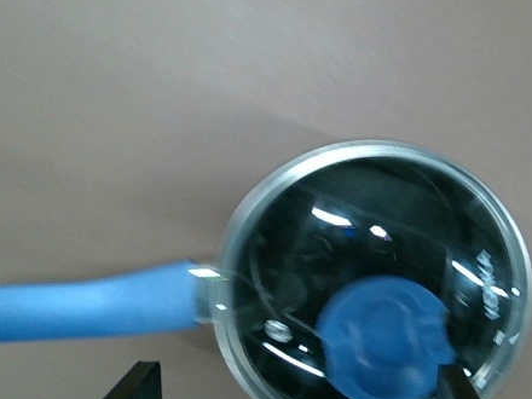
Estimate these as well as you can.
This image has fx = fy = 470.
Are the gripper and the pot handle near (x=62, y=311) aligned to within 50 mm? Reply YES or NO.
NO.
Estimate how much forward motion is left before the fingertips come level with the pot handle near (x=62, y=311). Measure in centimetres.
Around 7.2 cm forward.
